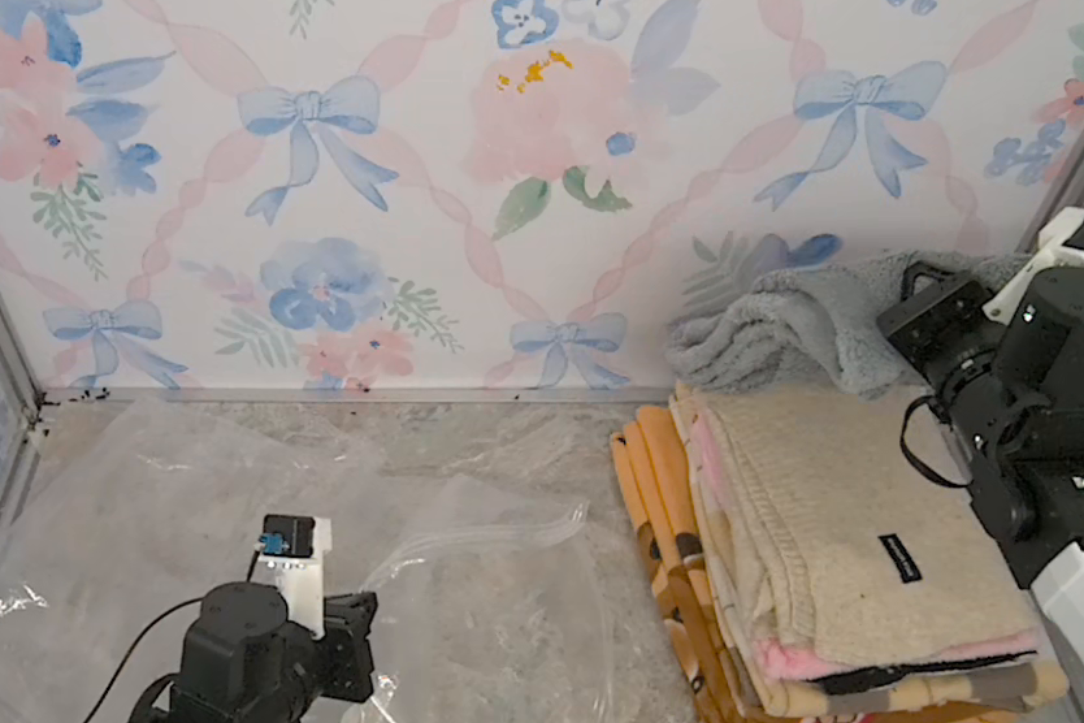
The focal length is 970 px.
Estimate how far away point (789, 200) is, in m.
1.065
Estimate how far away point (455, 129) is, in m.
1.007
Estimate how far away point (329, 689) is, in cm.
74.3
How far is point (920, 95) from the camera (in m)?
0.970
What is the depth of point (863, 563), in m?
0.850
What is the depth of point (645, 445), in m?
1.127
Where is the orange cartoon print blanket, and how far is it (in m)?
(686, 604), 1.004 m
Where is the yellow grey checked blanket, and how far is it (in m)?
(971, 693), 0.875 m
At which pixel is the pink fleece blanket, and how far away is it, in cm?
(741, 592), 87.6 cm
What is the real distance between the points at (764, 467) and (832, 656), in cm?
19.0
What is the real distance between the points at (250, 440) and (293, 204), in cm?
29.0
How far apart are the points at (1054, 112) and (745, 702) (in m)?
0.677
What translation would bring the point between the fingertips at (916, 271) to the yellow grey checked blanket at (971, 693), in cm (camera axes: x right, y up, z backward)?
11.6, -35.0, -13.6
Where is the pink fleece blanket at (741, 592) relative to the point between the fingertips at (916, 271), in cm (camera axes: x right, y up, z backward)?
-9.1, -25.8, -13.6
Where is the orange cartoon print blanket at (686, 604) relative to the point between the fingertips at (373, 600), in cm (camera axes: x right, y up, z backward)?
31.2, -2.4, -18.3
